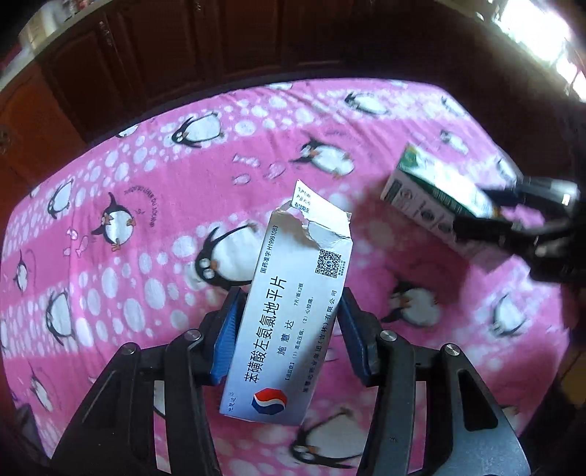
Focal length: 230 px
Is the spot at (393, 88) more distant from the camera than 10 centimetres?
yes
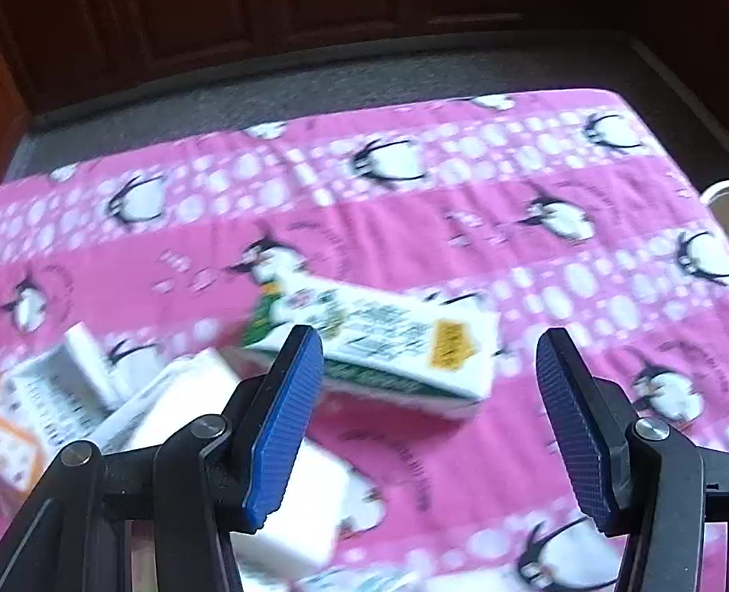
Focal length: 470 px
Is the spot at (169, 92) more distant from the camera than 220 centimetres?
no
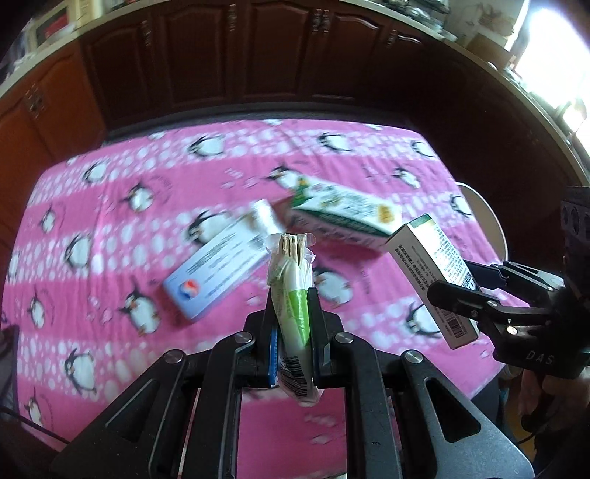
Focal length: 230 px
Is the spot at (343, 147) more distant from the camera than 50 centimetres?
no
